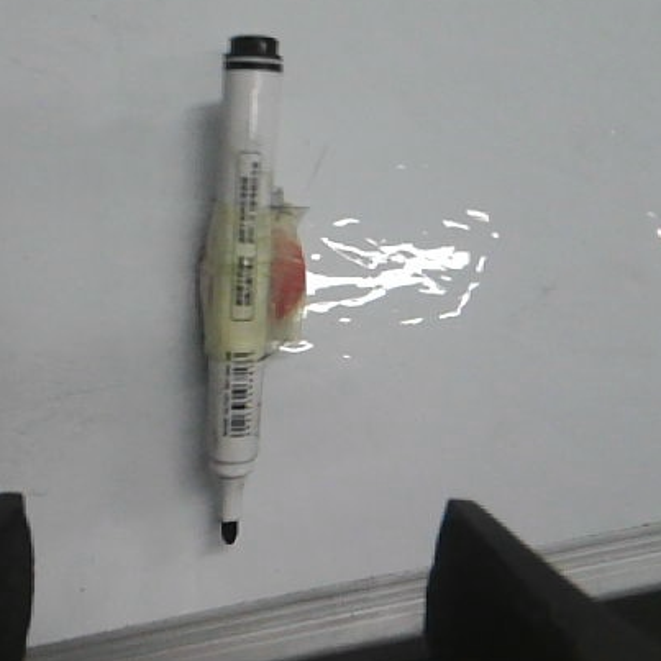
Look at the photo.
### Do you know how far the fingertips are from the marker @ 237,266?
106 mm

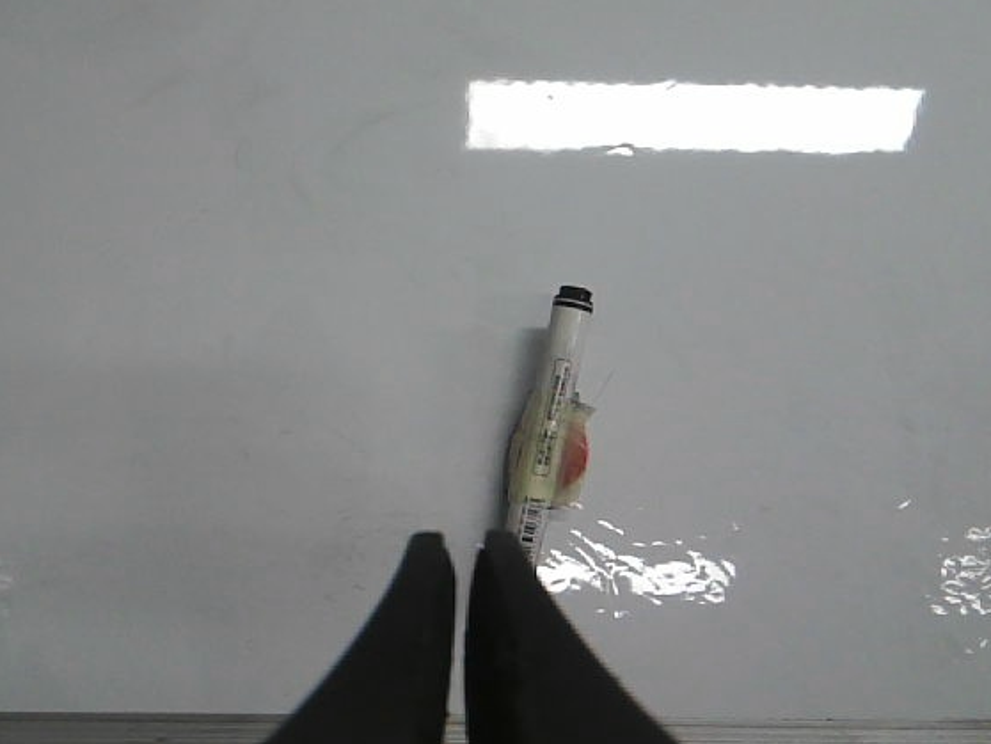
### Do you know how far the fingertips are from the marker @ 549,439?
208 mm

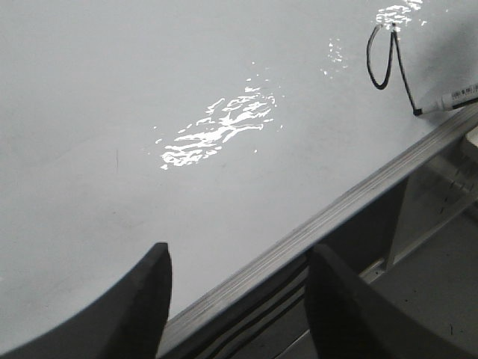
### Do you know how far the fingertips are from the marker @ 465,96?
265 mm

